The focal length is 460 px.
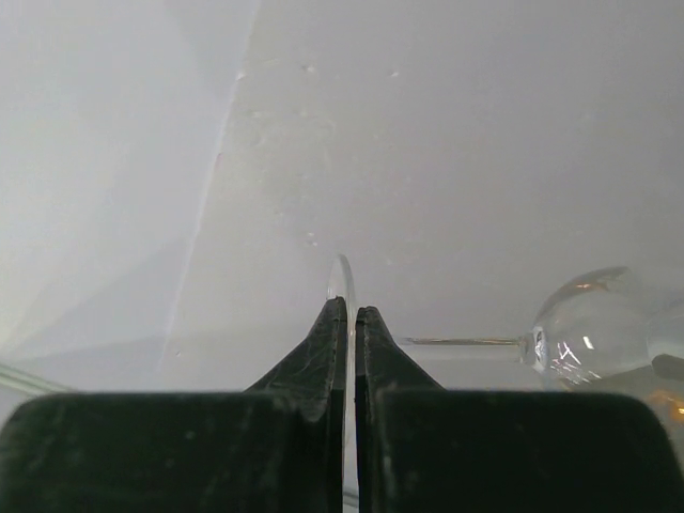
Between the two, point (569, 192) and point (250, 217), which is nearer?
point (569, 192)

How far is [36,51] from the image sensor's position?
408 millimetres

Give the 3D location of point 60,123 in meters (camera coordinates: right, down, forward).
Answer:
(-0.278, -0.131, 0.466)

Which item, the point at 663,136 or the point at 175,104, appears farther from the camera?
the point at 175,104

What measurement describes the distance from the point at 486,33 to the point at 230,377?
2.182 feet

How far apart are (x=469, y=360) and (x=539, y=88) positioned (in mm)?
383

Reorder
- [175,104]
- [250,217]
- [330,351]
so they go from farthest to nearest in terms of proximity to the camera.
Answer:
[250,217] > [175,104] > [330,351]

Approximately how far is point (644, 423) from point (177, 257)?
0.591m

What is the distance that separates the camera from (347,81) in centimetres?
35.4

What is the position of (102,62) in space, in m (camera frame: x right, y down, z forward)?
(-0.203, -0.165, 0.399)

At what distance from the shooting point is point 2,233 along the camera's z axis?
635 millimetres

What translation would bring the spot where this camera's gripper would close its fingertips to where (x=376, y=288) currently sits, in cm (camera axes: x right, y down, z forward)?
(3.7, 1.9, 38.1)

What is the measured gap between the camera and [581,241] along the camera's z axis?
41.3 cm

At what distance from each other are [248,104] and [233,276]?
0.250 metres

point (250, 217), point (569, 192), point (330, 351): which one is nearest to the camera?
point (330, 351)

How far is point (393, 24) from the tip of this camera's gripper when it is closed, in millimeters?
244

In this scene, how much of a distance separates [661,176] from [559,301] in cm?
17.1

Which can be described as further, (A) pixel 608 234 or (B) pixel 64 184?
(B) pixel 64 184

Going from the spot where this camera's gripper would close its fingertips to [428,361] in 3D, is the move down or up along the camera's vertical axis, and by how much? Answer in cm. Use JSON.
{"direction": "down", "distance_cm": 12.4}

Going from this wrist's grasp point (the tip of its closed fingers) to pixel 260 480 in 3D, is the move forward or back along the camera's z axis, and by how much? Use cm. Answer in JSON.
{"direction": "back", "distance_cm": 11.6}

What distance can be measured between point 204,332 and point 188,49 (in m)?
0.438

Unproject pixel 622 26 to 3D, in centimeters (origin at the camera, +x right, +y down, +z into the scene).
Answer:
(17.8, -14.6, 28.3)

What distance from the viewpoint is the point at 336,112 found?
1.234 feet

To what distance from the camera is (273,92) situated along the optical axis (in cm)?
37.6

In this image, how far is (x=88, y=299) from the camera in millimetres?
707

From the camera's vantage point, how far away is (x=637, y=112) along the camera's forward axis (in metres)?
0.320

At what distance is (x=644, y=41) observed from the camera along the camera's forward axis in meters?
0.287
